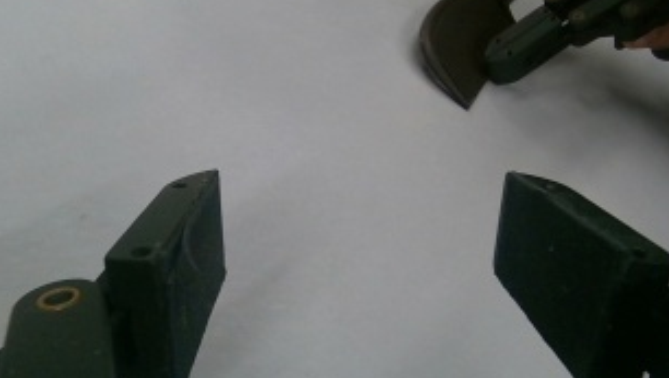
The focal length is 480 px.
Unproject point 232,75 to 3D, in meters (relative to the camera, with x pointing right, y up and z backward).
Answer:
(-0.043, 0.048, -0.200)

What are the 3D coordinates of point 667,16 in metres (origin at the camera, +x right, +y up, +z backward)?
(0.166, 0.086, -0.245)

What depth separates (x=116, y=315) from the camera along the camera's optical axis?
69mm

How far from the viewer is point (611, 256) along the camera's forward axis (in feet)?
0.249

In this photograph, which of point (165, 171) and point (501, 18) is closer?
point (165, 171)

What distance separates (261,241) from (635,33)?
0.221 m

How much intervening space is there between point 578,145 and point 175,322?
270mm

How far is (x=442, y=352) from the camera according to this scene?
17.2cm

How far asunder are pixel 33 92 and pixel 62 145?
0.023 meters

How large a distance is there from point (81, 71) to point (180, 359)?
13.6 cm

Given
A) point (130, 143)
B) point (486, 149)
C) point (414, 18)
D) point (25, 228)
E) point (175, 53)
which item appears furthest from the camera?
point (414, 18)

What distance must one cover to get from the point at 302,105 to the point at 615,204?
0.182 meters

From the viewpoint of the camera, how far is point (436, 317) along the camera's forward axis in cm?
17.9

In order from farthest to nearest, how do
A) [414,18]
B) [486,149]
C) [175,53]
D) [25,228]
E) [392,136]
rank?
[414,18], [486,149], [392,136], [175,53], [25,228]

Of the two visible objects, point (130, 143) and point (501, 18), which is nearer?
point (130, 143)

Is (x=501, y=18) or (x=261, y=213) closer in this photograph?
(x=261, y=213)

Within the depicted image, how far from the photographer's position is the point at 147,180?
159 millimetres

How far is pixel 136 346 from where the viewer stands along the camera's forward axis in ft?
0.234

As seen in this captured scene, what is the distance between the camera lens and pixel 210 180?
10.1 centimetres

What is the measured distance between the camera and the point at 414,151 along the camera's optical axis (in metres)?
0.221

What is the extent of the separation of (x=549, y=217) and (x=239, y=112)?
0.131 meters

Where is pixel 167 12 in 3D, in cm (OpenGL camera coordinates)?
(-7.3, 7.7, -20.3)

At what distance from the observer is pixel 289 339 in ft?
0.496
